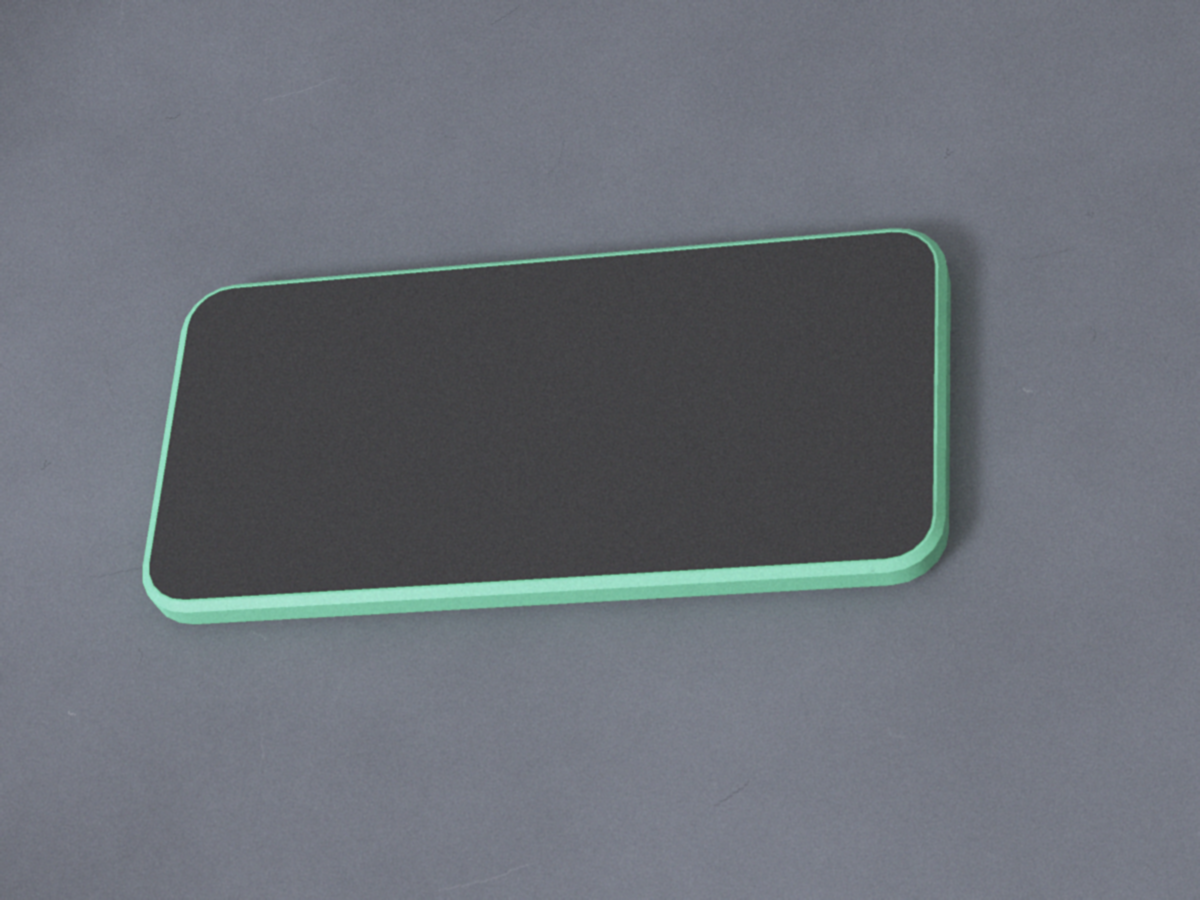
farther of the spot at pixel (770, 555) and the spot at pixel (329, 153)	spot at pixel (329, 153)
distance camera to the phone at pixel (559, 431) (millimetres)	576
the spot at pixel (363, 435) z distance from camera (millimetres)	587
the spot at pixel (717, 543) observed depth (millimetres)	554
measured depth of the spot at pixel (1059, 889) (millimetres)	512
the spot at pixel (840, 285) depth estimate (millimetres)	578
